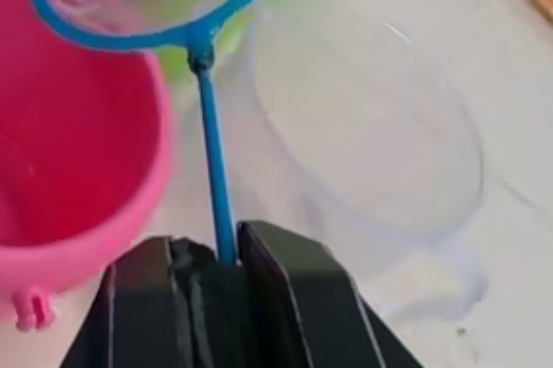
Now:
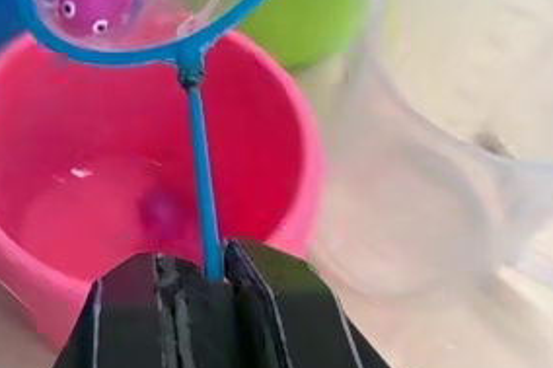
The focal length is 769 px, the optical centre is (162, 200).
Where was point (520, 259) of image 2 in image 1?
hidden
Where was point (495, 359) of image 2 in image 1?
out of view
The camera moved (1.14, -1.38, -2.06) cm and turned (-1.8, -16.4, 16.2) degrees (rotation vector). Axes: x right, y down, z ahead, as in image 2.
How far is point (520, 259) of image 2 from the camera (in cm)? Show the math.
Match in image 1: hidden, so can't triangulate
Depth by eye ≈ 29.9 cm
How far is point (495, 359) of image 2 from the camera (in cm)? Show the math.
Match in image 1: out of view, so can't triangulate
Depth by eye ≈ 28.1 cm
